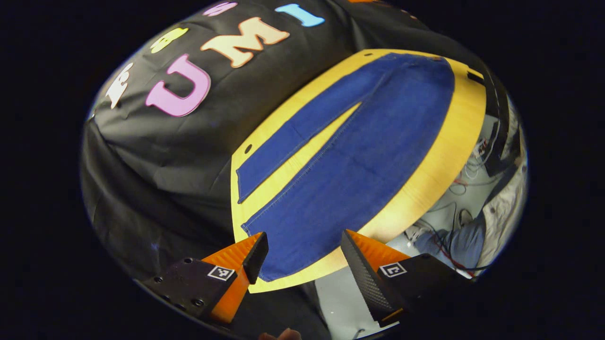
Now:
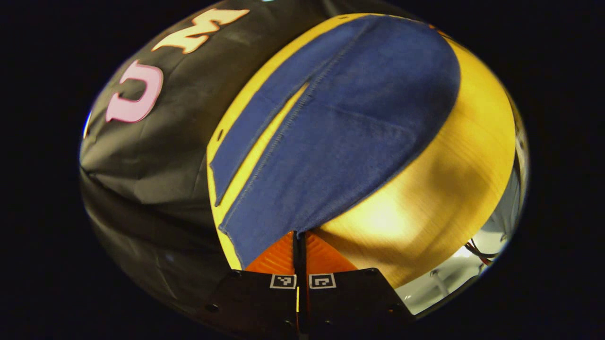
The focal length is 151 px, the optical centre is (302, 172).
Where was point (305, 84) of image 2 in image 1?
[327, 128]
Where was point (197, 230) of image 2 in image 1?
[205, 224]
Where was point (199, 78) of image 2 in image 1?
[239, 95]
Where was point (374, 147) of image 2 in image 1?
[354, 176]
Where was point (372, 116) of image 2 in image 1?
[358, 159]
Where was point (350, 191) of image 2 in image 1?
[337, 197]
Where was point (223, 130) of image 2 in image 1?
[252, 145]
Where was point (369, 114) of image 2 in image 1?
[357, 158]
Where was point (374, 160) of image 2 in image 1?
[352, 183]
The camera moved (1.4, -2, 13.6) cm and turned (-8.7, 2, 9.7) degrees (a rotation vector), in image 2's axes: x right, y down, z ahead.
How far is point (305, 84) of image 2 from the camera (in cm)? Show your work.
Same point in image 1: (327, 128)
Lens distortion: too large to triangulate
Estimated depth ≈ 24.5 cm
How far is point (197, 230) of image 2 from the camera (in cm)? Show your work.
Same point in image 1: (205, 224)
Lens distortion: too large to triangulate
Estimated depth ≈ 64.9 cm
